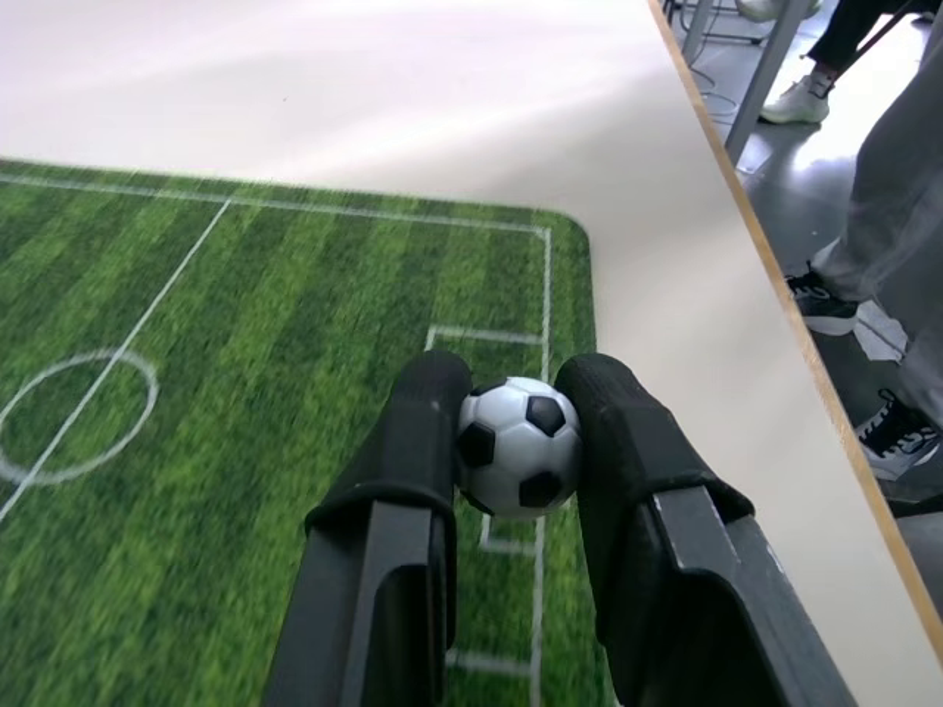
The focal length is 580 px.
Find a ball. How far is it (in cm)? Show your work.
Location: (517, 442)
Endpoints: (519, 377), (519, 519)
Apparent span = 519 - 377 = 142 px
Real span ≈ 2.1 cm
Distance from the camera = focal length * real span / apparent span = 580 * 2.1 / 142 = 8.6 cm
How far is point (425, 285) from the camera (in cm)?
17.2
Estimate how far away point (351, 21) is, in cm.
34.7
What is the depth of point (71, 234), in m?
0.192
